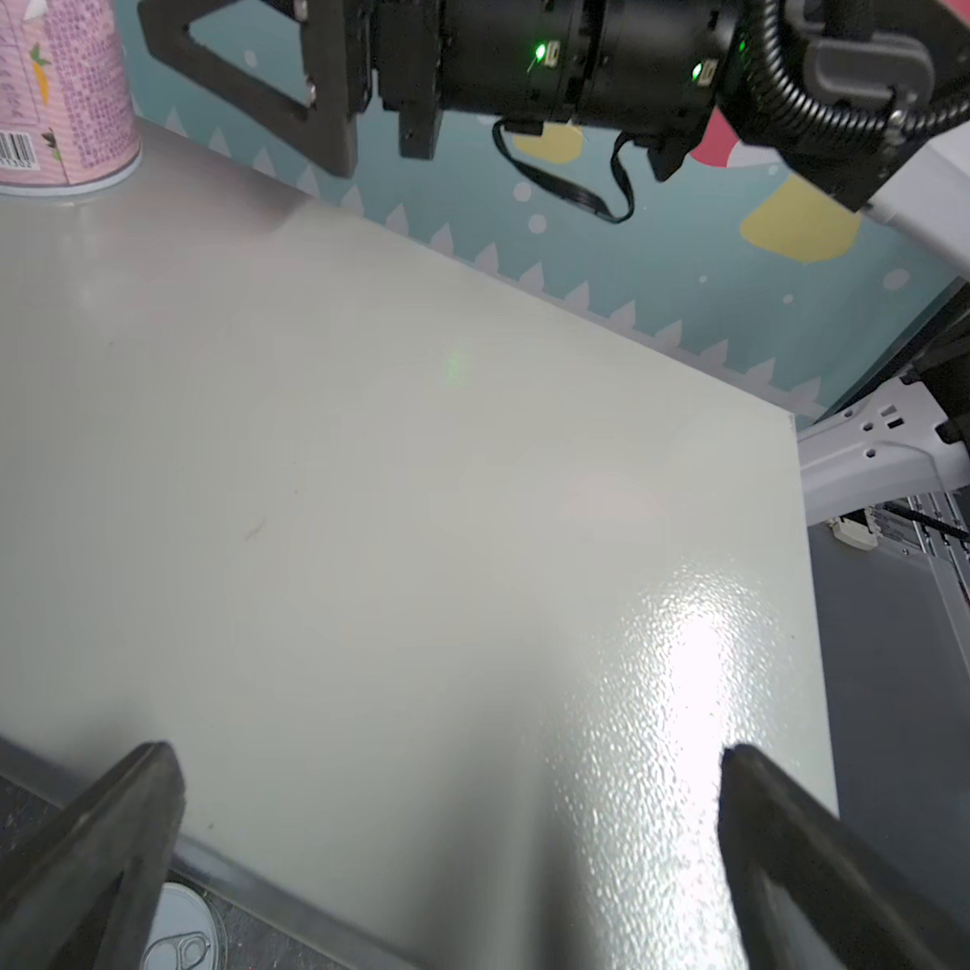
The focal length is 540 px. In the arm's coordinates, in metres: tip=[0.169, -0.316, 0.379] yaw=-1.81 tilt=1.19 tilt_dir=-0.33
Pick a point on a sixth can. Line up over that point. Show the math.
Sixth can: pixel (177, 928)
Spot straight below the gripper: (416, 809)
Error right in the picture ~ -0.083 m
Error up in the picture ~ -0.005 m
Picture right, in the arm's axes = (cos(yaw), sin(yaw)) = (cos(-1.81), sin(-1.81)) = (-0.237, -0.972)
Picture up, in the arm's axes = (-sin(yaw), cos(yaw)) = (0.972, -0.237)
Move = error right * picture right + error up * picture up = -0.083 * (-0.237, -0.972) + (-0.005) * (0.972, -0.237) = (0.015, 0.082) m
Target = tip + move = (0.169, -0.316) + (0.015, 0.082) = (0.184, -0.234) m
Distance to move = sqrt(0.015**2 + 0.082**2) = 0.083 m
Lined up before moving (within 0.02 m)? 0.083 >= 0.02, so no
